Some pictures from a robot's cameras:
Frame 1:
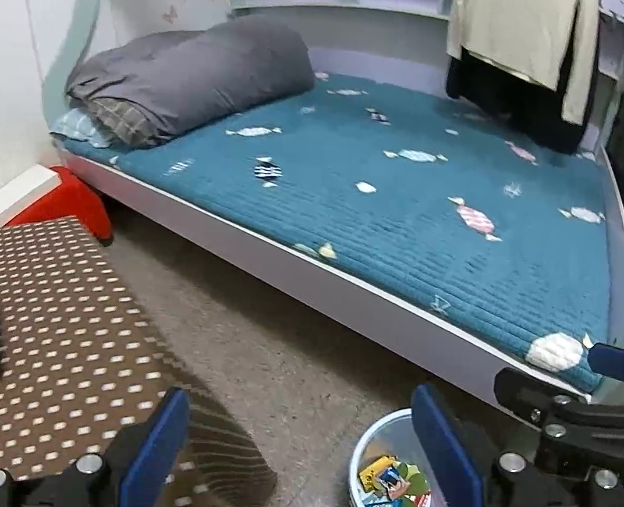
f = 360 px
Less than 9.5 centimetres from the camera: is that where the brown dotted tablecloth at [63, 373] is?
No
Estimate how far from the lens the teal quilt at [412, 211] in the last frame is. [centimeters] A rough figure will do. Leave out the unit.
75
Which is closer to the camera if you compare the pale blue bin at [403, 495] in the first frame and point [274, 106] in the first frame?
pale blue bin at [403, 495] in the first frame
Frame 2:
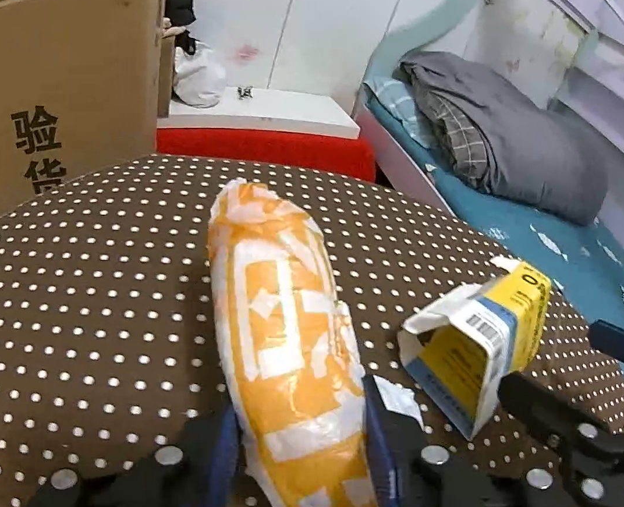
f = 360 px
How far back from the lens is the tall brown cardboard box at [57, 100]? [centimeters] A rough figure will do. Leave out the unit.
50
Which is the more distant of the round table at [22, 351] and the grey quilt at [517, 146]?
grey quilt
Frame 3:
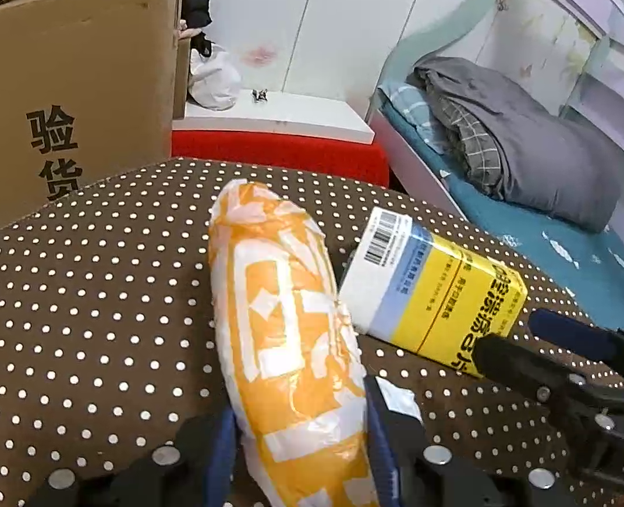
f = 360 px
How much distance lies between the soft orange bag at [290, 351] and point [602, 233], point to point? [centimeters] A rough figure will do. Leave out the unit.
181
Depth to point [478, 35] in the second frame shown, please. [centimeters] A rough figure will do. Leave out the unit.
128
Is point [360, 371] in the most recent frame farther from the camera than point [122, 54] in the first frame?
No
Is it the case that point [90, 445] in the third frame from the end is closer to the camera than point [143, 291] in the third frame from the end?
Yes
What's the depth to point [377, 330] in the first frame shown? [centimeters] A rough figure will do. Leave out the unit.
66
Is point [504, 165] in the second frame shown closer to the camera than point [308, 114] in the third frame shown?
Yes
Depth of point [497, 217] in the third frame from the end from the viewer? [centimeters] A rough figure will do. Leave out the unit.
73
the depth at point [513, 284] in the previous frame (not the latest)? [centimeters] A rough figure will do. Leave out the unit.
17
